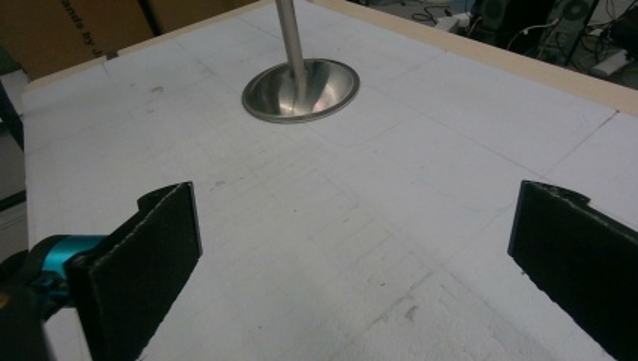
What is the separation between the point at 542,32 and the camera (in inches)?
56.58

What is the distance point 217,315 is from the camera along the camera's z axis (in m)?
0.217

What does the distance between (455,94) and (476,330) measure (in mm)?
257

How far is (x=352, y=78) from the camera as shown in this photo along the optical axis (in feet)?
1.321

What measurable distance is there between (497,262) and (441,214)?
0.051 meters

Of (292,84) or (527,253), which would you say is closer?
(527,253)

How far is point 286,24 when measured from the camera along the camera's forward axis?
346 mm

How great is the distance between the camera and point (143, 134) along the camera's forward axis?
380 mm

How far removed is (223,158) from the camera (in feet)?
1.086

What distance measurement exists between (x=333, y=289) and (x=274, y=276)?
4.3cm

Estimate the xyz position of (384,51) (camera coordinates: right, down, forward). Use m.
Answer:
(0.090, -0.177, 0.452)

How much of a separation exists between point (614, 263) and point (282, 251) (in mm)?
205

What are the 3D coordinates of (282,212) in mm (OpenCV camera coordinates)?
(-31, 27, 272)

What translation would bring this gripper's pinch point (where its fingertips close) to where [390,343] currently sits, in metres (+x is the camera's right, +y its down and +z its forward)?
(0.033, 0.090, 0.080)

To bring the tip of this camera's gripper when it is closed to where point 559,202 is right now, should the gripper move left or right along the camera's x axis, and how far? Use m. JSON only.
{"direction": "right", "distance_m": 0.042}

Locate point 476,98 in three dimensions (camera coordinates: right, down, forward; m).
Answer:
(0.169, -0.087, 0.350)

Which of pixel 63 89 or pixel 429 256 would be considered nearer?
pixel 429 256

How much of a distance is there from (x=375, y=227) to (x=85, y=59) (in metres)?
1.911

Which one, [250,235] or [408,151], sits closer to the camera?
[250,235]

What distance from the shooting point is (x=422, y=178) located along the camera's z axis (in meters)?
0.280

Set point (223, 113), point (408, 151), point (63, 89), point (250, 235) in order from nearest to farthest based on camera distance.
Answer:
point (250, 235) → point (408, 151) → point (223, 113) → point (63, 89)

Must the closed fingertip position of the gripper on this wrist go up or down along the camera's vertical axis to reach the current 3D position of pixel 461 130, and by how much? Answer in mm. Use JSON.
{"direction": "up", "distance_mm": 55}

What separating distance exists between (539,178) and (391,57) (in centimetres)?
25.0

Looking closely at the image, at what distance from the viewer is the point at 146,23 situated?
1662 millimetres

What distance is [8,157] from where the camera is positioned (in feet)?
4.867

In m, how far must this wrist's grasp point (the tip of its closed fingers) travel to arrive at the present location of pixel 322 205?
0.161

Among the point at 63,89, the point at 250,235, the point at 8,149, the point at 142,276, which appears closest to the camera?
the point at 142,276
